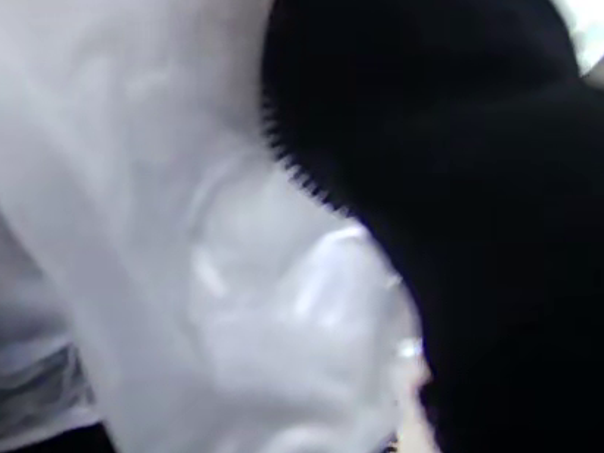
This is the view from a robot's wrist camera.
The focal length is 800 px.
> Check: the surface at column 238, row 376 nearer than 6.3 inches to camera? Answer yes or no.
yes
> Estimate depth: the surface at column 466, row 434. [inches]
2.7
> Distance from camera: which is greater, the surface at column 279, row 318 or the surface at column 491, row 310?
surface at column 279, row 318
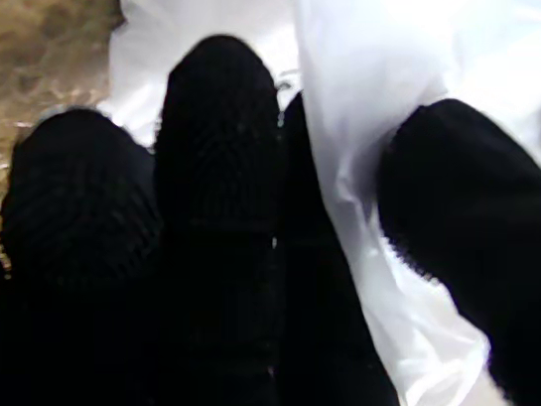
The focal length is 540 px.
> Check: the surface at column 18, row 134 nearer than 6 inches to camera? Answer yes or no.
yes
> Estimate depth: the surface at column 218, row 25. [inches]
4.2
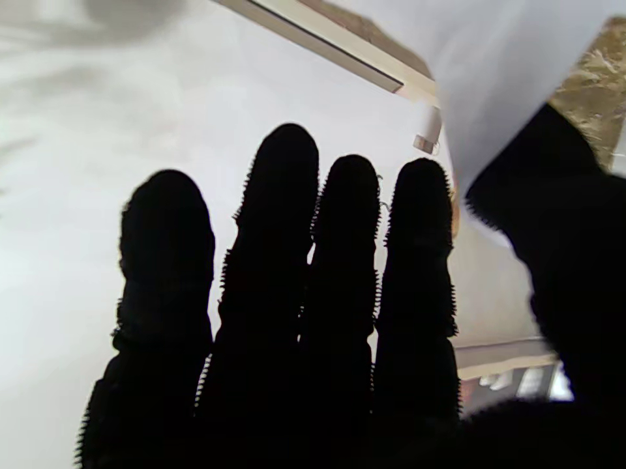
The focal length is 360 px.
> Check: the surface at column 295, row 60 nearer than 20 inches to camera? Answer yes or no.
yes
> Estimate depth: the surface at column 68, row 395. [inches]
14.3
